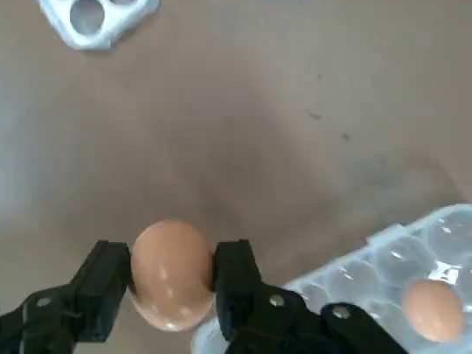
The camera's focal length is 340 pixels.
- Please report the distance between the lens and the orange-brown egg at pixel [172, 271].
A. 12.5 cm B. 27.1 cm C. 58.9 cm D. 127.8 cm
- A
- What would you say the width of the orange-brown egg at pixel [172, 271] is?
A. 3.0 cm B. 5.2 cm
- A
